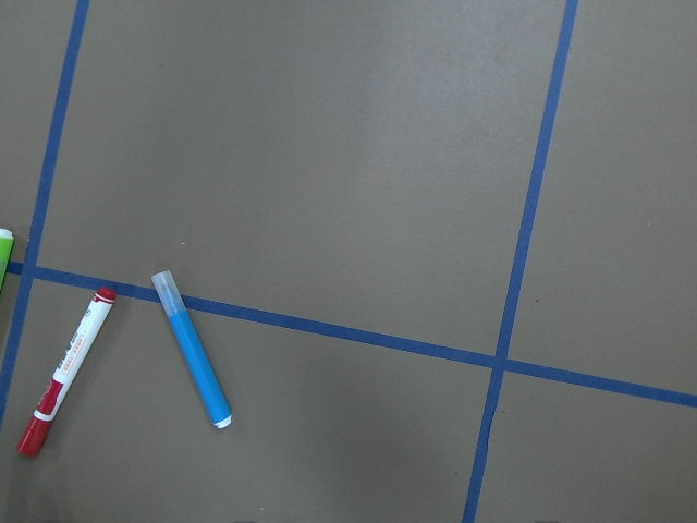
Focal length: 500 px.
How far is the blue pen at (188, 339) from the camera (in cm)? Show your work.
Real size ≈ 13.3 cm
Edges: (161, 273), (225, 427)
Apparent size = √((225 − 161)² + (427 − 273)²) = 167 px
Depth = focal length × real size / apparent size = 500 × 13.3 / 167 = 39.8 cm
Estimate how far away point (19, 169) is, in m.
0.41
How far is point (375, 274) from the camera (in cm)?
41.8
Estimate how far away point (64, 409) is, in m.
0.41
